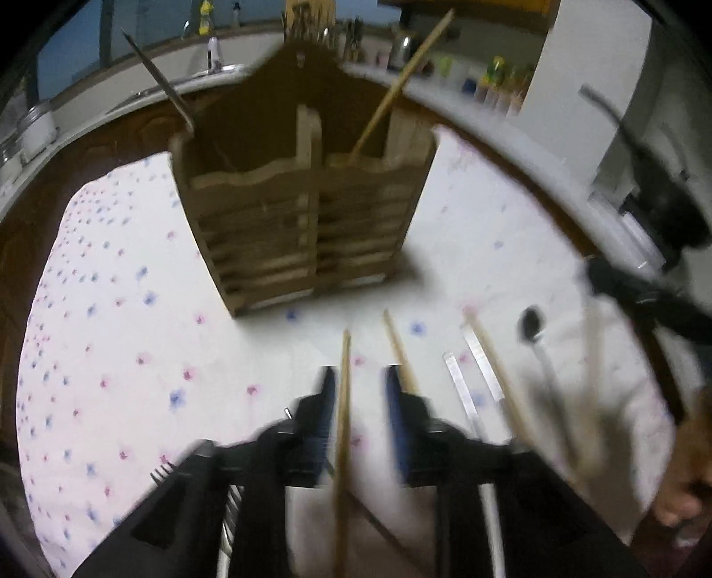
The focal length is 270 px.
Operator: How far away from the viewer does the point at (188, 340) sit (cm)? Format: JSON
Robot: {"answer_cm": 17.2}
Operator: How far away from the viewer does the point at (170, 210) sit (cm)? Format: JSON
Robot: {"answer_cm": 25.2}
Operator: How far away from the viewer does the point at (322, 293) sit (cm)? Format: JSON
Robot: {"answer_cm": 21.0}
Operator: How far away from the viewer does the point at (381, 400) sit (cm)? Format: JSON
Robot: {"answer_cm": 16.7}
